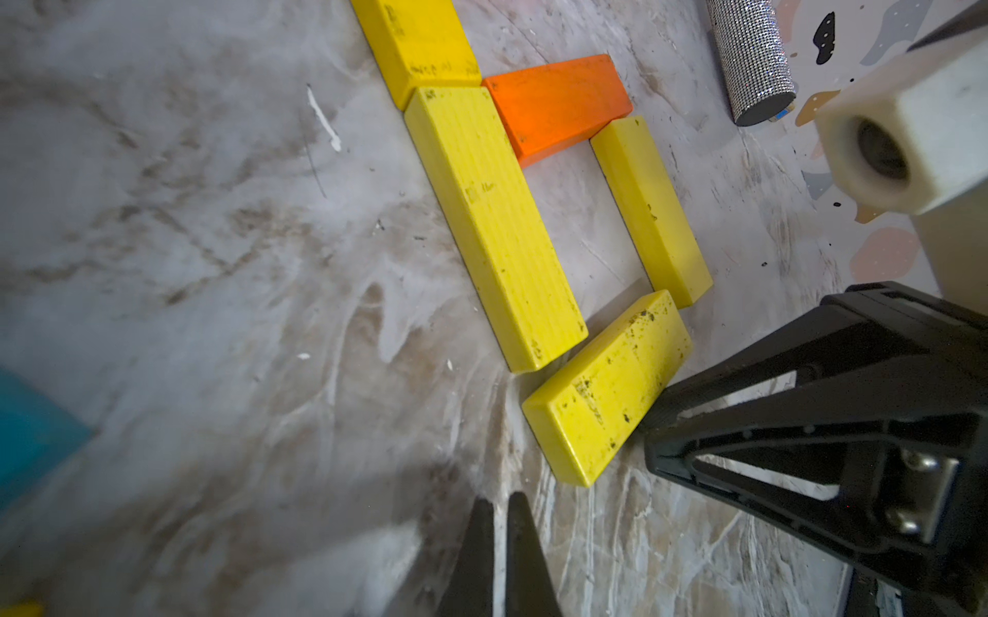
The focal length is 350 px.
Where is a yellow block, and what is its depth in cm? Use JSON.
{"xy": [625, 150], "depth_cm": 16.0}
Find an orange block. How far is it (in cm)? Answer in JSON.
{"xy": [557, 101], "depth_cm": 13.9}
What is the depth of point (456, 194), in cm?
10.7
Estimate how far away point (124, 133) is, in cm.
7.6
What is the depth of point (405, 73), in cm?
10.4
